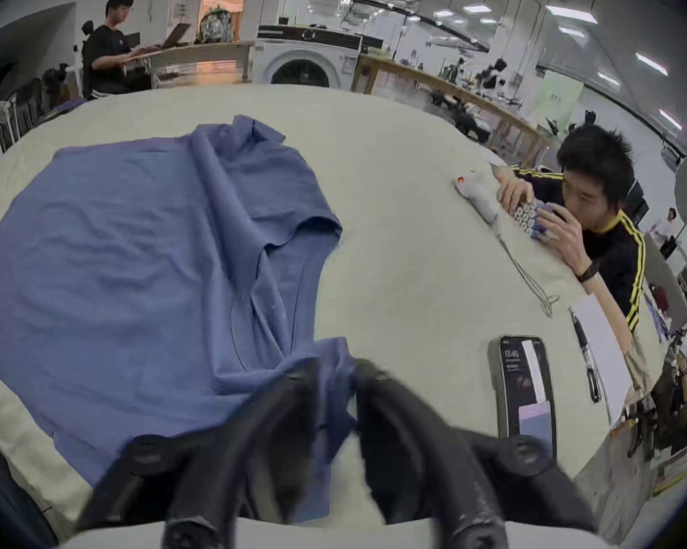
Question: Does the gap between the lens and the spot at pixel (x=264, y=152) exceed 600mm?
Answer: No

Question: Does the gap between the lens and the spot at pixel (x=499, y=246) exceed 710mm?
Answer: No

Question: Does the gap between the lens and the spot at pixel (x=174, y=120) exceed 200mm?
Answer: Yes

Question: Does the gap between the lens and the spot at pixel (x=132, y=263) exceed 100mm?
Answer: Yes

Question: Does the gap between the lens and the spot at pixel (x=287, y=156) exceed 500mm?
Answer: No

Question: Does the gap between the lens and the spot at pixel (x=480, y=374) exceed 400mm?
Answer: No

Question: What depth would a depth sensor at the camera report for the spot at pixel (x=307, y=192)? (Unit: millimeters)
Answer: 281

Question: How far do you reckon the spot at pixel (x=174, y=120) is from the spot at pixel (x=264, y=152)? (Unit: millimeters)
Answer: 322

